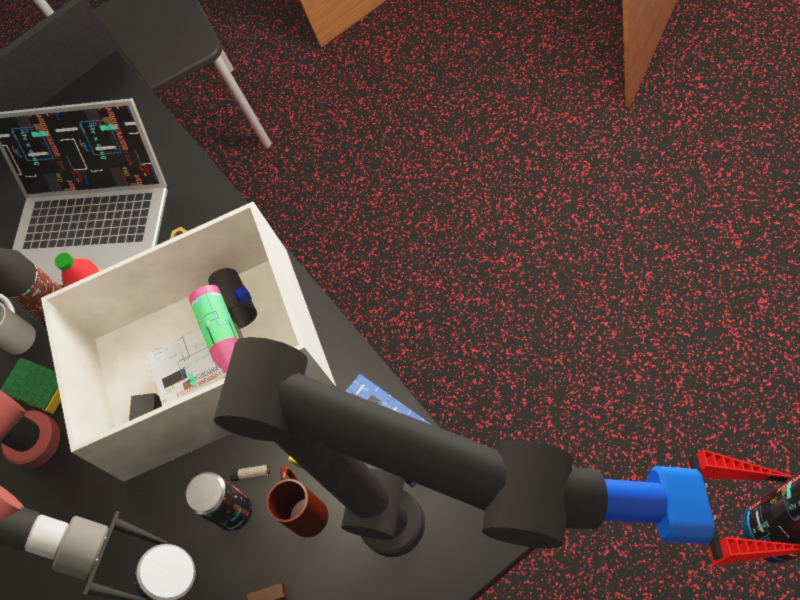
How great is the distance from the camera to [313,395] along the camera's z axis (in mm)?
923

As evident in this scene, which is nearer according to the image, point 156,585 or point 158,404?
point 156,585

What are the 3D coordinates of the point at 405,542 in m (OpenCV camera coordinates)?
(0.008, 0.366, 1.421)

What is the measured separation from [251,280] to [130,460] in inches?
15.32

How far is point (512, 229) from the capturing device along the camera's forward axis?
2.735m

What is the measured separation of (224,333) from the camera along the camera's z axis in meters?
1.555

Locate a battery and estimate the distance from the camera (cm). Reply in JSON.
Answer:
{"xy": [249, 473], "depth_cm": 154.8}

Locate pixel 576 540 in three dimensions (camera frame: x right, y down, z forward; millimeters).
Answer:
(432, 589, 2306)

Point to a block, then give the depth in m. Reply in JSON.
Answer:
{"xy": [269, 593], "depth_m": 1.451}

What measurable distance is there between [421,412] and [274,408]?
0.652m

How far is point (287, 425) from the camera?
928mm

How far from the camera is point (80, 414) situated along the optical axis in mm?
1543

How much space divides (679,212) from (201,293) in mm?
1554

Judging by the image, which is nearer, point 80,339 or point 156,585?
point 156,585

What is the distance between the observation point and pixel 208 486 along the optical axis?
1.440 meters

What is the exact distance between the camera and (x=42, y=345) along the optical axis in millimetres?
1781

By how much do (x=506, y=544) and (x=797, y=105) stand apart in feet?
6.105

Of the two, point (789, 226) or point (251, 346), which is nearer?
point (251, 346)

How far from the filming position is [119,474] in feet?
5.206
